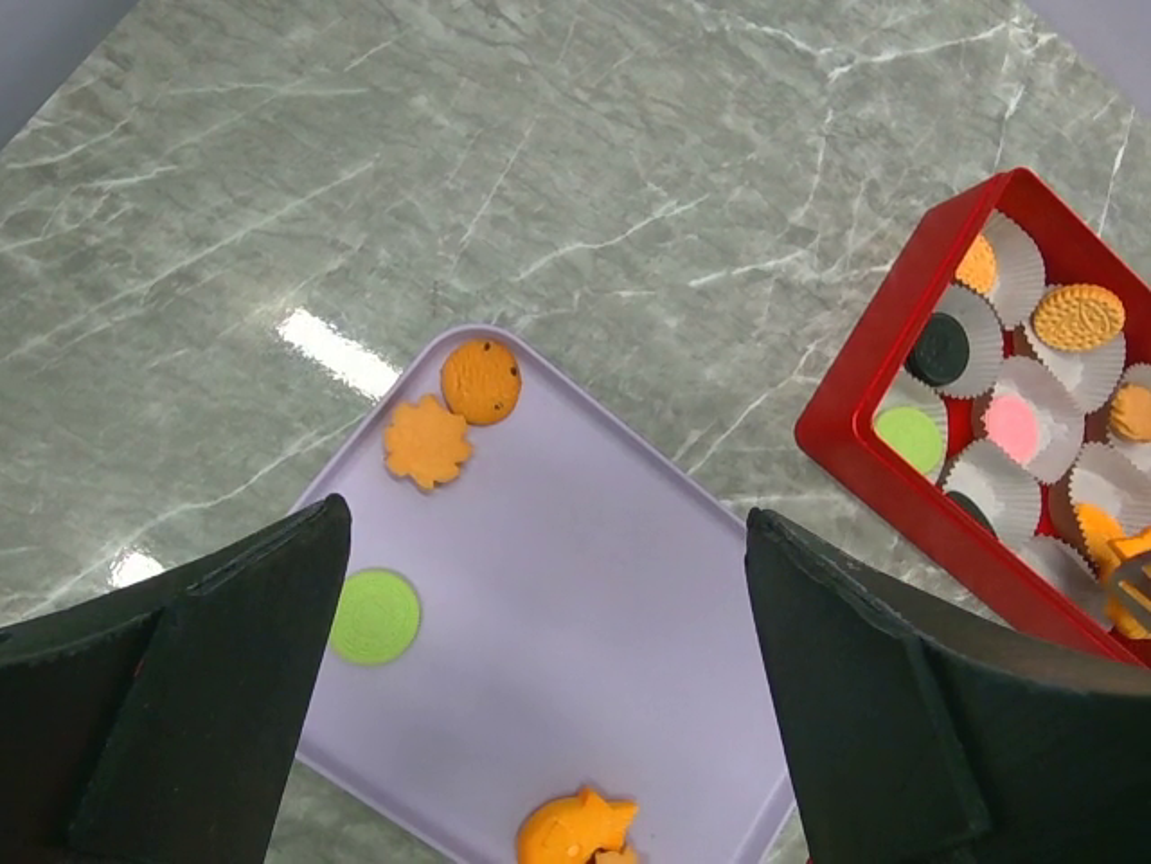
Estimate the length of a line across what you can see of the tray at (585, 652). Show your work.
Physical span ≈ 22.5 cm
Opposite edges: (542, 358), (546, 799)
Apparent span = sqrt((546 - 542)^2 + (799 - 358)^2) = 441 px
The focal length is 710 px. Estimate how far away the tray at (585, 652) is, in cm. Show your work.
Depth = focal length * physical span / apparent span = 710 * 22.5 / 441 = 36.2 cm
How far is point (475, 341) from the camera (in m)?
0.362
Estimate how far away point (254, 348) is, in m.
0.339
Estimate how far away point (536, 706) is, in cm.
35.8
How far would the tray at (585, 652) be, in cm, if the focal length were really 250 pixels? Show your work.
Depth = focal length * physical span / apparent span = 250 * 22.5 / 441 = 12.8 cm
